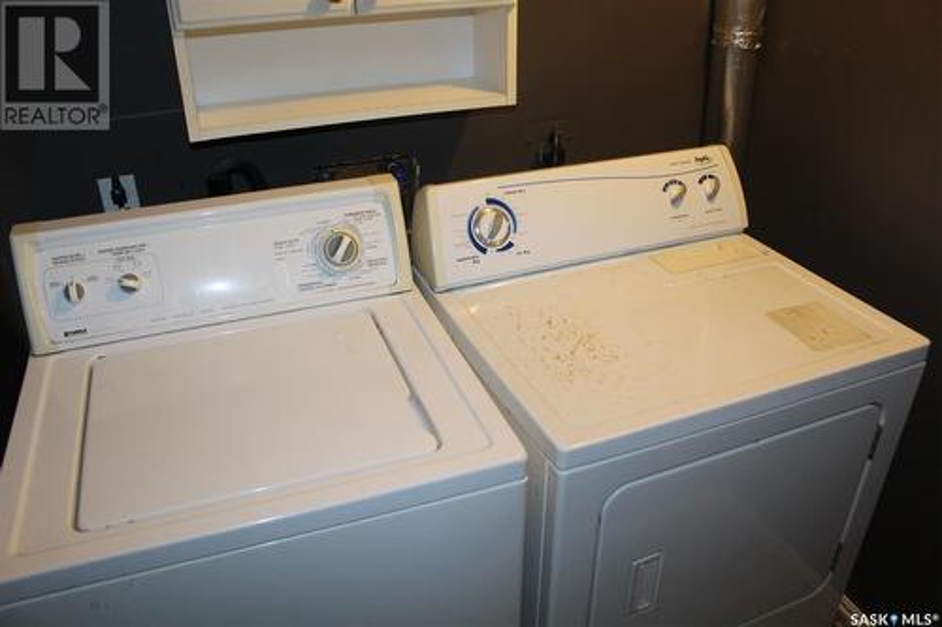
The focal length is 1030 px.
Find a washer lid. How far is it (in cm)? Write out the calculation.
Pixel: (243, 417)
Opposite edges: (85, 450), (406, 383)
Apparent size = sqrt((406 - 85)**2 + (450 - 383)**2) = 328 px
Actual size ~ 49.8 cm
Depth = focal length * actual size / apparent size = 1030 * 49.8 / 328 = 156.4 cm
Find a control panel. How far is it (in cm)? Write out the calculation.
Pixel: (208, 262)
Opposite edges: (23, 289), (404, 232)
Apparent size = sqrt((404 - 23)**2 + (289 - 232)**2) = 385 px
Actual size ~ 66.2 cm
Depth = focal length * actual size / apparent size = 1030 * 66.2 / 385 = 177.1 cm
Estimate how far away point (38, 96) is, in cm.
187.1
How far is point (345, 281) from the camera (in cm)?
183.7
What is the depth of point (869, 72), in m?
1.968
